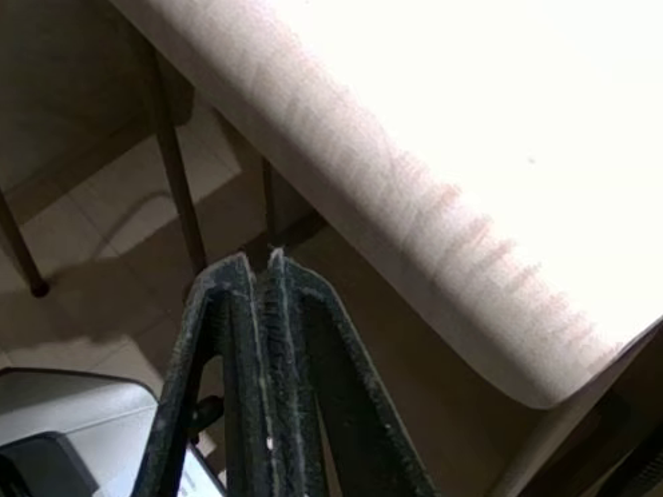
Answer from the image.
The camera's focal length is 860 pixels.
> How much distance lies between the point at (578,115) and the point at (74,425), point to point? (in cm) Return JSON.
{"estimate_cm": 60.7}
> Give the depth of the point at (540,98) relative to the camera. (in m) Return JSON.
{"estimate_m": 0.336}
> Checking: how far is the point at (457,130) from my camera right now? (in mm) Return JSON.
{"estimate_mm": 330}
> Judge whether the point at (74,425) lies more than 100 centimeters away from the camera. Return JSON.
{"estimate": false}
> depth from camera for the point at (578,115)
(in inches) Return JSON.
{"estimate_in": 13.0}
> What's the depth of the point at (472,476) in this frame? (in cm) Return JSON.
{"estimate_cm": 102.7}
